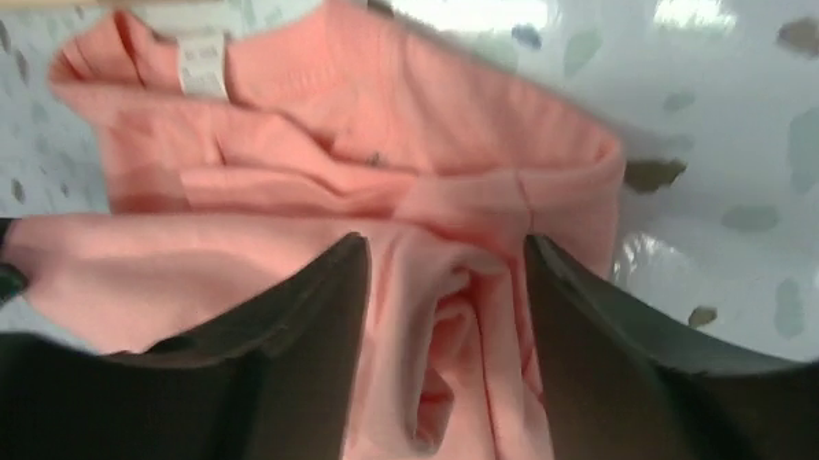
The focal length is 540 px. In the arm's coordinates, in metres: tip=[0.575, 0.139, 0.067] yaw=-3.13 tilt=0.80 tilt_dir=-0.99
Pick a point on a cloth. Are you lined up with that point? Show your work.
Cloth: pixel (358, 125)
Where the gripper would land, going straight down: (462, 233)
Error right in the image ≈ -0.062 m
Error up in the image ≈ 0.025 m
Image right, in the arm's axes = (cos(yaw), sin(yaw)) = (cos(-3.13), sin(-3.13)) = (-1.000, -0.012)
Image up, in the arm's axes = (-sin(yaw), cos(yaw)) = (0.012, -1.000)
Move = error right · image right + error up · image up = -0.062 · (-1.000, -0.012) + 0.025 · (0.012, -1.000) = (0.062, -0.024) m
New position = tip + move = (0.575, 0.139) + (0.062, -0.024) = (0.637, 0.115) m
Length of the move = √(0.062² + (-0.024)²) = 0.066 m
Lined up (within 0.02 m)? 0.066 ≥ 0.02, so no
